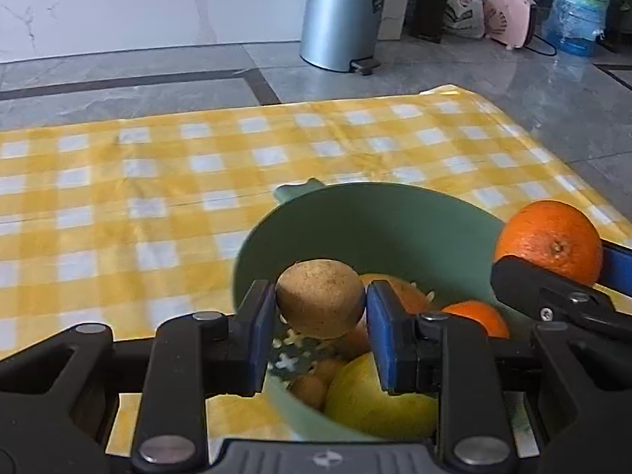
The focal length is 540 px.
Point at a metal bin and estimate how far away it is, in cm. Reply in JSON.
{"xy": [347, 3], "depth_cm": 158.0}
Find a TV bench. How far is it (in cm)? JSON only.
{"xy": [36, 3], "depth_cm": 141.3}
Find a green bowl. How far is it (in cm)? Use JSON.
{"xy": [360, 222], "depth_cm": 36.7}
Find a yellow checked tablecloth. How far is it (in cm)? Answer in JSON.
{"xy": [1, 226], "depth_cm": 37.8}
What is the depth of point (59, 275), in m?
0.352
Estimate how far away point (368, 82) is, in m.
1.677
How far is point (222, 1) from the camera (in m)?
1.670
